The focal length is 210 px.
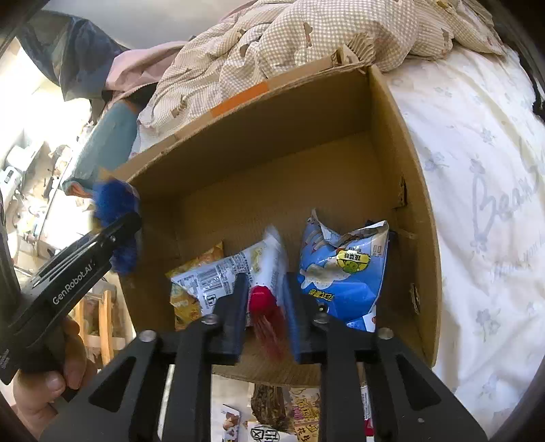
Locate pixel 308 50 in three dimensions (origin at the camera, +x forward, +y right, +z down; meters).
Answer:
(0.236, 0.069, -0.275)

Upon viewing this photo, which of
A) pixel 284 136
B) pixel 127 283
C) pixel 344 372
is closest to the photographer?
pixel 344 372

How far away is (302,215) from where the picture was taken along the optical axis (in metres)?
0.202

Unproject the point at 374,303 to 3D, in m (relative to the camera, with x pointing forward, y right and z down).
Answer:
(0.113, 0.069, 0.049)

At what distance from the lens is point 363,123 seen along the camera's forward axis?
151 mm

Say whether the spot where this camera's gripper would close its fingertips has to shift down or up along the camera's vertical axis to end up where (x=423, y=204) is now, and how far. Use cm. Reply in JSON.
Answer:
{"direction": "up", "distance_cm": 4.7}

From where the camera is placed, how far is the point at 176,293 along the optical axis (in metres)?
0.203

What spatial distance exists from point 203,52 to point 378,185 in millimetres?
551

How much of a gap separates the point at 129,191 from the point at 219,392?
26.4 centimetres

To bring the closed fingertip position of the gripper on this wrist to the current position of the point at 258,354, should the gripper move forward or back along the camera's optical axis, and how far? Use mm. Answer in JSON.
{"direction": "forward", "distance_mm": 29}

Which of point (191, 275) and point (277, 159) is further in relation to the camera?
point (277, 159)

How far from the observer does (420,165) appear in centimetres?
7.5

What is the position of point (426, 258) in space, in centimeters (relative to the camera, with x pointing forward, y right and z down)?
(8.8, 8.8, 1.7)

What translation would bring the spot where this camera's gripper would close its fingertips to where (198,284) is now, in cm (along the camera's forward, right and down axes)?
(3.4, -5.5, 1.1)

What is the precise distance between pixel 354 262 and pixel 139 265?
0.753 feet

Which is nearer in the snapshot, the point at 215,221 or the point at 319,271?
the point at 319,271

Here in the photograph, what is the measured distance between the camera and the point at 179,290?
0.204 meters

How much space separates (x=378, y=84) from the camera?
0.080 metres

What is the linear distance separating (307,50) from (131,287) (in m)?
0.413

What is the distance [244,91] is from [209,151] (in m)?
0.166

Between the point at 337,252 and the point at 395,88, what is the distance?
283 mm

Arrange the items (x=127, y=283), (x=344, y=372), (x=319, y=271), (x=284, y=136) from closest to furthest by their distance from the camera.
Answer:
(x=344, y=372) < (x=319, y=271) < (x=284, y=136) < (x=127, y=283)

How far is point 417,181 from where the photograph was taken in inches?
3.15

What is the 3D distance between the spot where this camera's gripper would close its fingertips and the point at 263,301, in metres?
0.012

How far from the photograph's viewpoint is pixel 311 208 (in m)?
0.197

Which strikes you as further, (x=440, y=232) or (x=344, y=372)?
(x=440, y=232)

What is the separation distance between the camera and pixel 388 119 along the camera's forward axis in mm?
90
